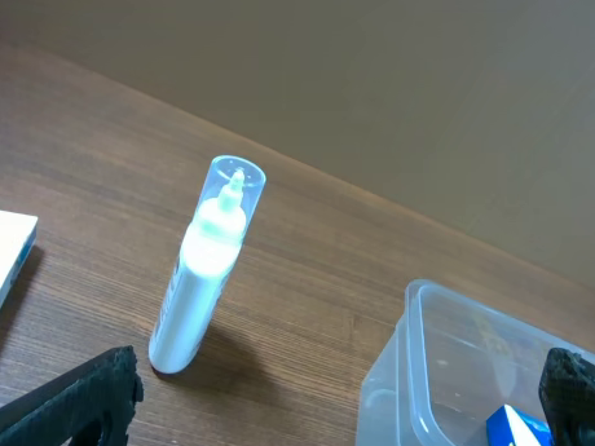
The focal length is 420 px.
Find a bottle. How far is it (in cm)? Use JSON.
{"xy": [233, 186], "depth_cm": 22.1}
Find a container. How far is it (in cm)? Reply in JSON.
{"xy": [458, 367], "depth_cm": 31.3}
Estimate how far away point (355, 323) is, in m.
0.375
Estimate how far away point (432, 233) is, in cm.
60.3
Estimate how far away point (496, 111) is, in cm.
55.5
